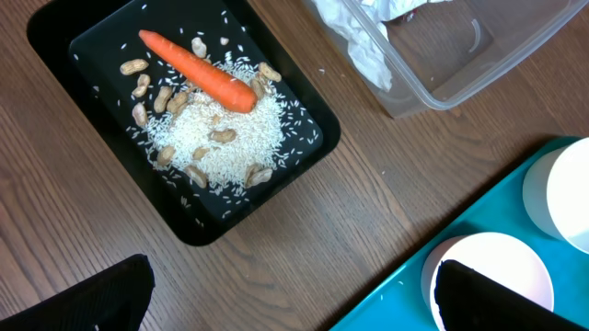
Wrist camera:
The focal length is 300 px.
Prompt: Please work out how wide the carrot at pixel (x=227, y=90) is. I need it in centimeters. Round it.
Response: Approximately 2 cm.

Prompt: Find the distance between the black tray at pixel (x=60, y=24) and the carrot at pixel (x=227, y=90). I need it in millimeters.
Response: Approximately 183 mm.

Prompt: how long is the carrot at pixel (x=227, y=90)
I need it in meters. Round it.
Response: Approximately 0.14 m.

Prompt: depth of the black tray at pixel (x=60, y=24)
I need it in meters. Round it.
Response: Approximately 0.29 m.

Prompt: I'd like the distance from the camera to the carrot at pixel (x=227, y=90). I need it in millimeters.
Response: Approximately 287 mm.

